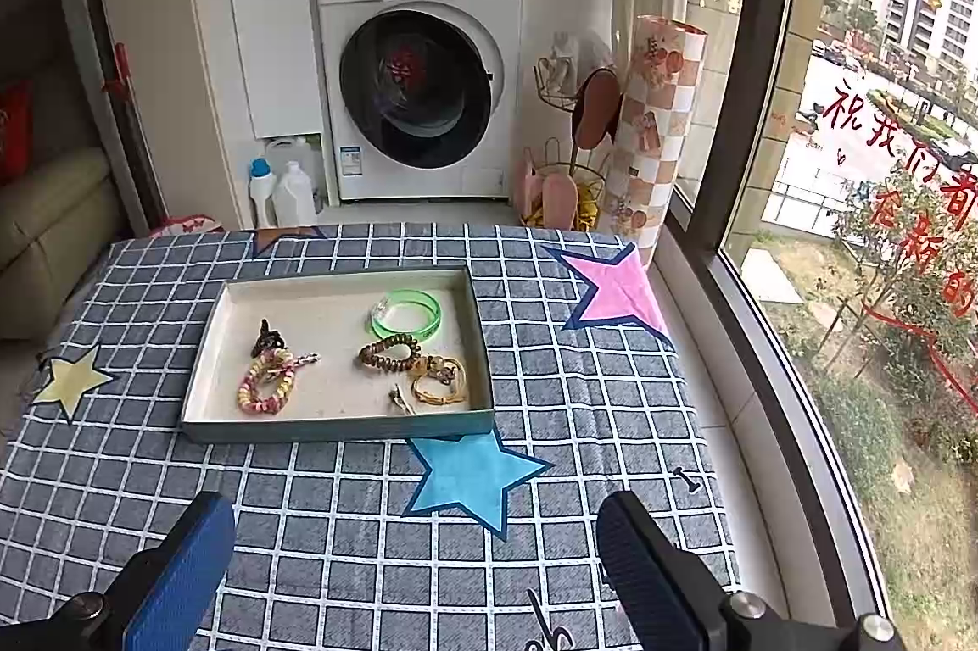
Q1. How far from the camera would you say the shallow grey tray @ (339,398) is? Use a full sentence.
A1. The depth of the shallow grey tray @ (339,398) is 0.504 m.

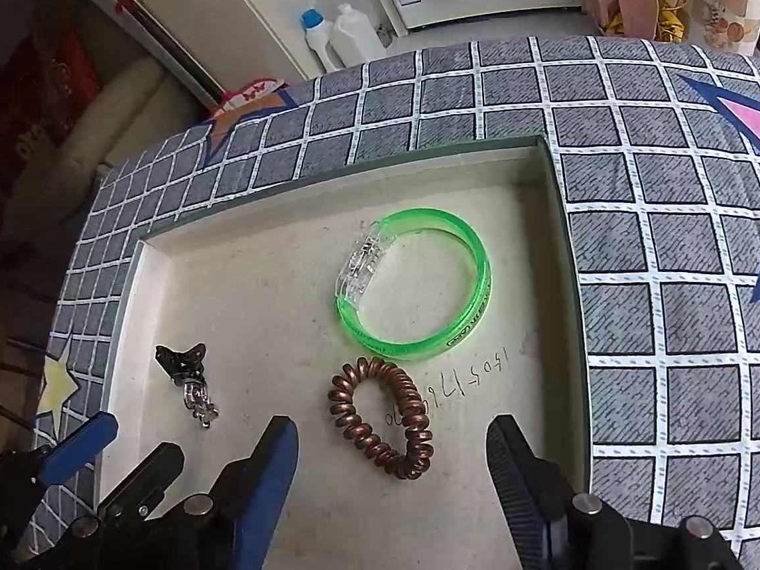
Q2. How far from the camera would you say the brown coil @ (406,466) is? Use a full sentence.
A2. The depth of the brown coil @ (406,466) is 0.164 m.

